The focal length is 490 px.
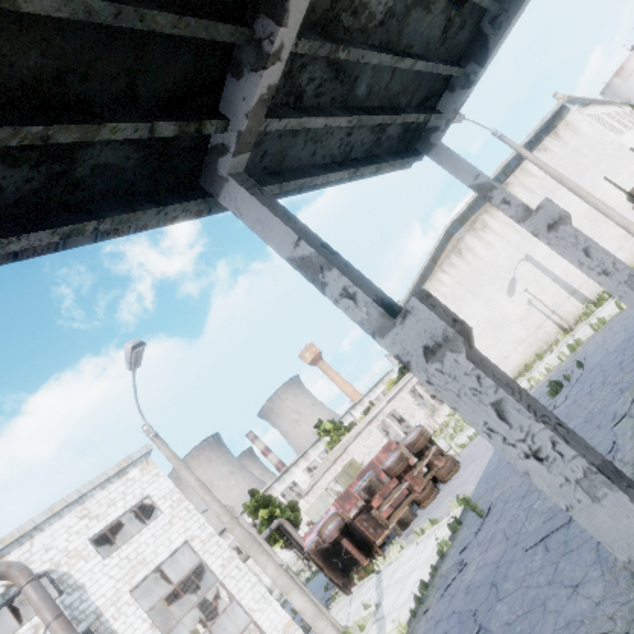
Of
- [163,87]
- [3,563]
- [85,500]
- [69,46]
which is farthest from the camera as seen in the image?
[85,500]

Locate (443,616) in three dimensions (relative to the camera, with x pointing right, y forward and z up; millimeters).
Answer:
(3147, 12219, -7446)

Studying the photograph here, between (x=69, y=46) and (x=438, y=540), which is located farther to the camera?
(x=438, y=540)

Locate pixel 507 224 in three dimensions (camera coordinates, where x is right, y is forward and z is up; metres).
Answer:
(10.57, 26.84, 5.17)

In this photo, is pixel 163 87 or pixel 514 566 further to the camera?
pixel 514 566

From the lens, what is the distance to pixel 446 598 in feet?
42.5

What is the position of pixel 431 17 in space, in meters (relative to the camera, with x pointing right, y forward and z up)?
(1.98, 8.35, 5.21)

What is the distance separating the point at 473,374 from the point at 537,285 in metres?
24.6

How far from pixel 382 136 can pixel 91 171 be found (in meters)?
6.50

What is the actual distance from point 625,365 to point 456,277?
15.2 metres

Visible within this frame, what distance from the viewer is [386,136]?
10048mm

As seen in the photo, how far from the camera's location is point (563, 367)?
71.3ft

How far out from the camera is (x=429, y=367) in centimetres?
525

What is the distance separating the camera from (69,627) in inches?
630

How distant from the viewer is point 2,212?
14.7 feet

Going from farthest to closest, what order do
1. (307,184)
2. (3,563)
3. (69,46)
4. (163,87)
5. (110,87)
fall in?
(3,563) > (307,184) > (163,87) > (110,87) > (69,46)

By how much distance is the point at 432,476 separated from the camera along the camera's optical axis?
2436 cm

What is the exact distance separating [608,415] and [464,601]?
6.09 meters

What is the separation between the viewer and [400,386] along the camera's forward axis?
45247mm

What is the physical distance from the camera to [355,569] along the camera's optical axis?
76.4 feet

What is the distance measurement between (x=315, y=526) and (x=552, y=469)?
23580 mm

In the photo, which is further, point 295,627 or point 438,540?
point 295,627

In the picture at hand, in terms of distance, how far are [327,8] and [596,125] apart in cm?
2218
